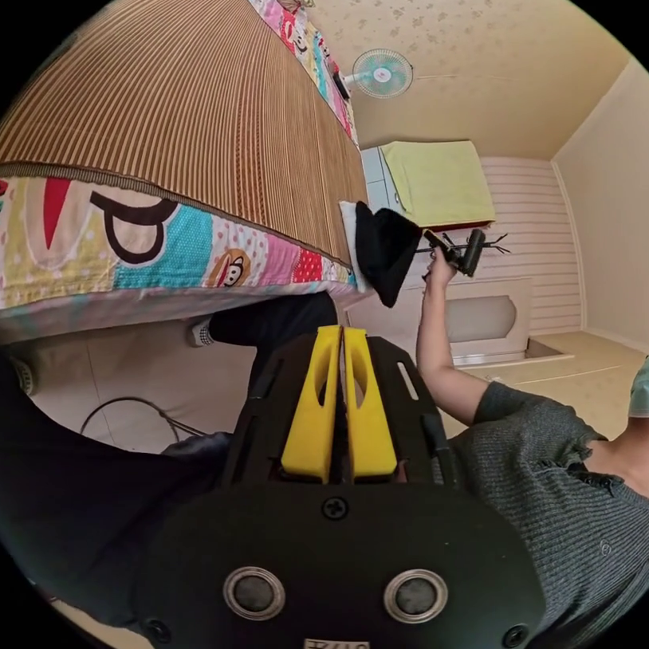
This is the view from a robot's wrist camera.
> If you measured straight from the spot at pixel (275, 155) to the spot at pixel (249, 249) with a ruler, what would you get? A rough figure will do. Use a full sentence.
The vector from the spot at pixel (275, 155) to the spot at pixel (249, 249) has a length of 30cm.
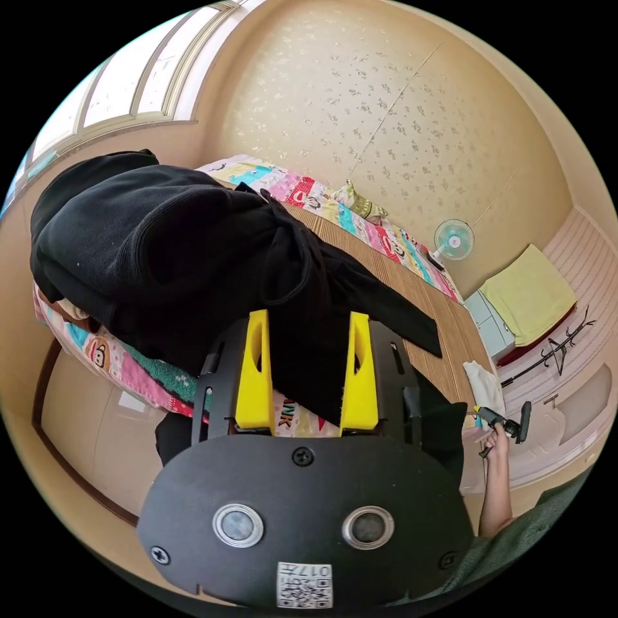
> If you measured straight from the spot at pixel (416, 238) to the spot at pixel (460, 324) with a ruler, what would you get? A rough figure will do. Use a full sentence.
The vector from the spot at pixel (416, 238) to the spot at pixel (460, 324) has a length of 119cm.
